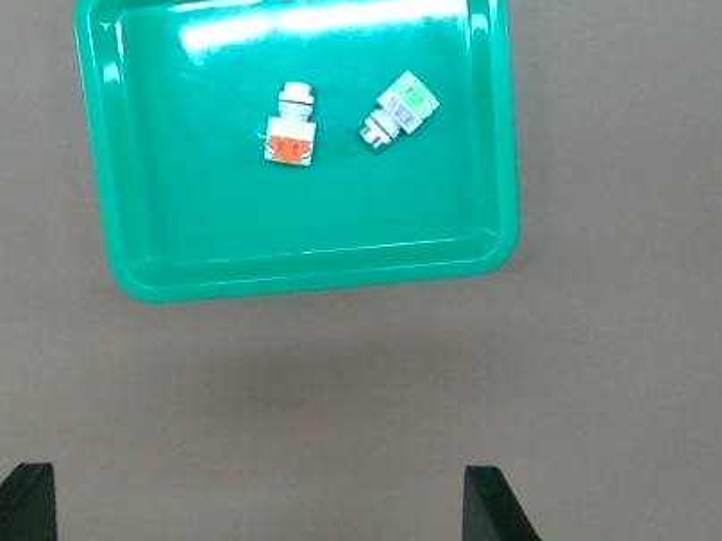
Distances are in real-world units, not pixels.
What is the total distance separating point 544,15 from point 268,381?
0.380 metres

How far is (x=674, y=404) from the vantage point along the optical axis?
0.628 m

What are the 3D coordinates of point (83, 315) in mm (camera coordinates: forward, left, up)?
(590, 242, -39)

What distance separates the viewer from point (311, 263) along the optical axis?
57.4 cm

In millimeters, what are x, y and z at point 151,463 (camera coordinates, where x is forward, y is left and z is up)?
(623, 190, -173)

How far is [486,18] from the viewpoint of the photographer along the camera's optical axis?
52.4 centimetres

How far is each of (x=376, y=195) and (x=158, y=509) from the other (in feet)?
1.142

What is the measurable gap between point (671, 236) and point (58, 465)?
0.571 meters

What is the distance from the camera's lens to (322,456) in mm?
627

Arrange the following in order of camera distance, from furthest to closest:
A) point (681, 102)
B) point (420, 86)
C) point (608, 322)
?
point (608, 322)
point (681, 102)
point (420, 86)

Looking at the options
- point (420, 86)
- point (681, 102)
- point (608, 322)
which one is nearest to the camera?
point (420, 86)

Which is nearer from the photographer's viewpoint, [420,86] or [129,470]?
[420,86]

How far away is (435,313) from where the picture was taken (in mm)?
601

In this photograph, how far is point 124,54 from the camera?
0.540 meters

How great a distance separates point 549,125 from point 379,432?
0.982 feet

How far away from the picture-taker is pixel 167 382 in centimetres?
60.7

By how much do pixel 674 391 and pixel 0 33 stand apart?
0.645 m

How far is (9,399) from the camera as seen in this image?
605 millimetres

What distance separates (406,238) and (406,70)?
0.138m

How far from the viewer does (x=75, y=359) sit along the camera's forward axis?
59.9 centimetres

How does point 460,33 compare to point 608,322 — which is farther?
point 608,322

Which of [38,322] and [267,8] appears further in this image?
[38,322]

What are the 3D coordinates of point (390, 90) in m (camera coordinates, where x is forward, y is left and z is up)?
(0.532, -0.022, 0.140)
